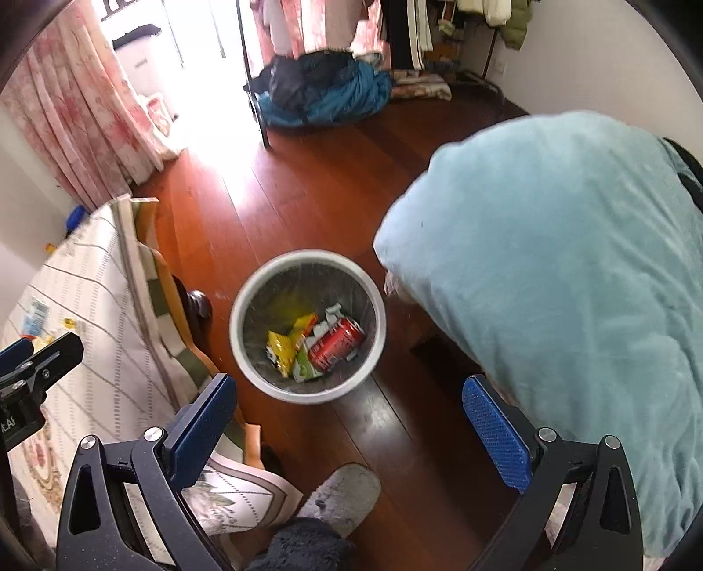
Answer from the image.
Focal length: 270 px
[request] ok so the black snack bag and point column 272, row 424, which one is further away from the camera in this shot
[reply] No black snack bag in this image
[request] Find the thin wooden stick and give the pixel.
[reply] No thin wooden stick visible
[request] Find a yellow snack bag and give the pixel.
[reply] column 281, row 345
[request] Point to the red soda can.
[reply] column 335, row 337
